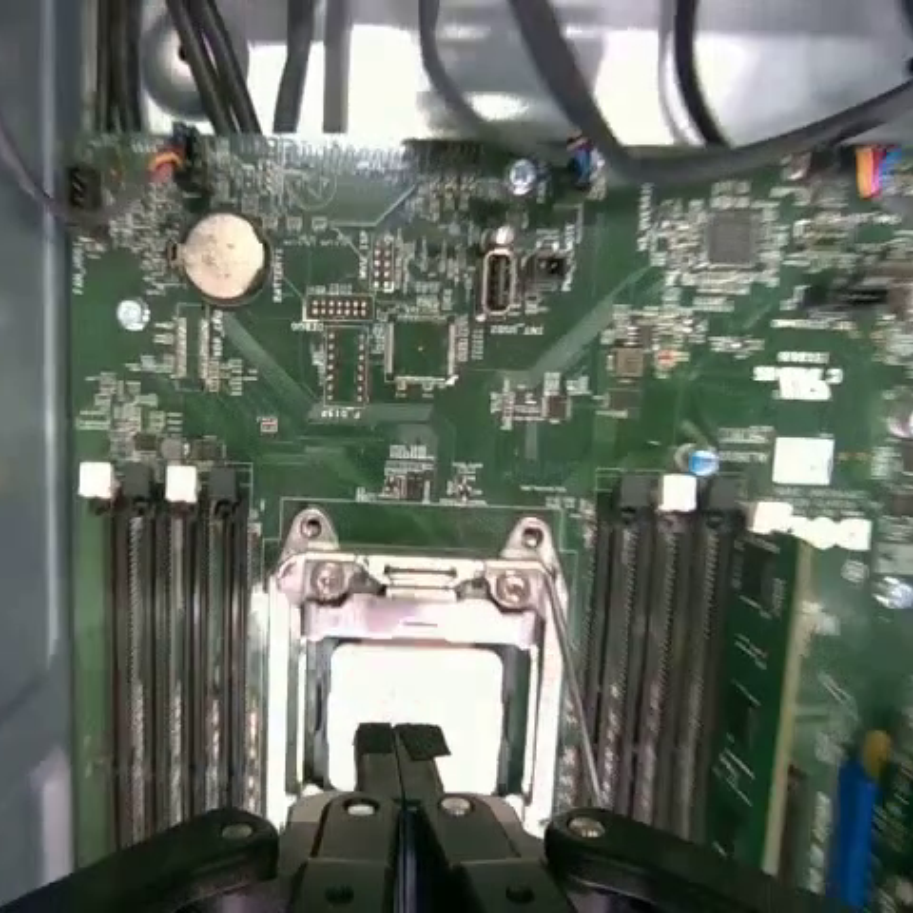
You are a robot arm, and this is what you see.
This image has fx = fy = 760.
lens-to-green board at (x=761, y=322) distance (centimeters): 19
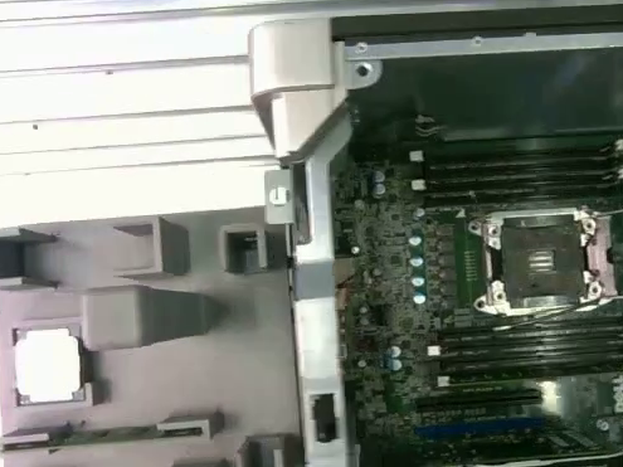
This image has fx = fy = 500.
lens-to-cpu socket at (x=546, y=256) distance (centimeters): 36
